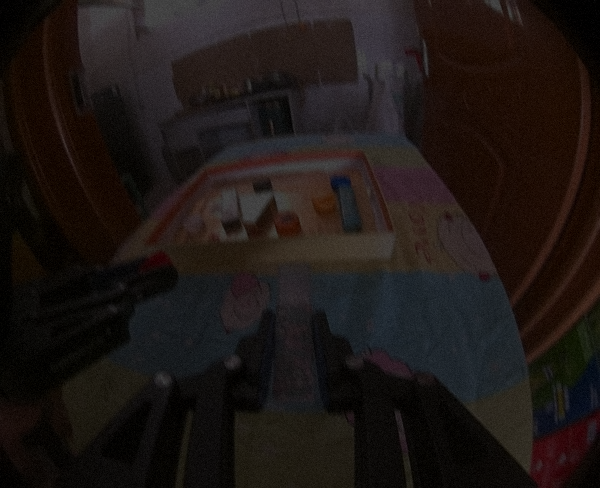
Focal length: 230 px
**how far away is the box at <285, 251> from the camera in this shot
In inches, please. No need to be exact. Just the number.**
9

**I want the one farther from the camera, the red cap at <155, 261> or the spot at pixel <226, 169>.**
spot at pixel <226, 169>

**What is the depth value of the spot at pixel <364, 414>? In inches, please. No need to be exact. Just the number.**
2

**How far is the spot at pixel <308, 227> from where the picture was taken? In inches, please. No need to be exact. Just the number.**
11

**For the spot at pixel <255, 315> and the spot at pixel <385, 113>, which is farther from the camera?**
spot at pixel <385, 113>

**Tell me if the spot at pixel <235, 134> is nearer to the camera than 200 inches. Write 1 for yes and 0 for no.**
1

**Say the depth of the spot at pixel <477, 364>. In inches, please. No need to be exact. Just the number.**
5

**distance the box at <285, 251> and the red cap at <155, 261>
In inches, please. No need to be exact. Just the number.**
5

